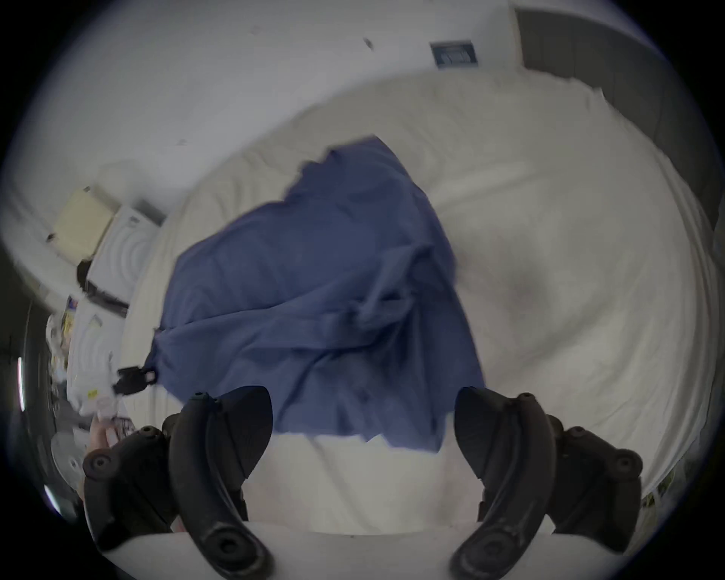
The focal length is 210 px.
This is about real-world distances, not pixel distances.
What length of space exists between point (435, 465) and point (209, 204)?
2.170 feet

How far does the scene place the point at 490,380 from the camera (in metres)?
0.130

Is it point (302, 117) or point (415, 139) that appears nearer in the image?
point (415, 139)

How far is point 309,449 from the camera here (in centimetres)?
16.0

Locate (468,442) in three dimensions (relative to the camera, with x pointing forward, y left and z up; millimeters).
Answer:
(75, -49, -71)

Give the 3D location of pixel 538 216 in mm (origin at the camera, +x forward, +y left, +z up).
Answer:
(151, -167, 70)

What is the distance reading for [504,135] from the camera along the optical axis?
19.2cm

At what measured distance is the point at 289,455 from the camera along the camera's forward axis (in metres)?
0.164

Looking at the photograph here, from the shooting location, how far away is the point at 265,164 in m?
0.382

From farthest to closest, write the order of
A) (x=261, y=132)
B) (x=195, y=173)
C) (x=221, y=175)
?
(x=195, y=173), (x=261, y=132), (x=221, y=175)

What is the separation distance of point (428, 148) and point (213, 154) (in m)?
1.129

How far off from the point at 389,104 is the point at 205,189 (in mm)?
614

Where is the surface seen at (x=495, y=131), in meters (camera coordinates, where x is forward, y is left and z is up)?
(0.199, -0.179, 0.212)

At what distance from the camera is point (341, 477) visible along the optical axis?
141 mm

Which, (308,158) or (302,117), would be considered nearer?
(308,158)

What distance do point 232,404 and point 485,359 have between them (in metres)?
0.159

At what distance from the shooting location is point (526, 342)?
129mm

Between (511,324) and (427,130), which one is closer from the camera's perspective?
(511,324)

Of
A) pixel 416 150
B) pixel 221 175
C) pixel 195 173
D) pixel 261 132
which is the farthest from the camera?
pixel 195 173

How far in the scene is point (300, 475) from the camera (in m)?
0.153

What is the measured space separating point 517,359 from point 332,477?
185 mm

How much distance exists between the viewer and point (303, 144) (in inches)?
14.08

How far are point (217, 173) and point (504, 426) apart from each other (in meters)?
0.858
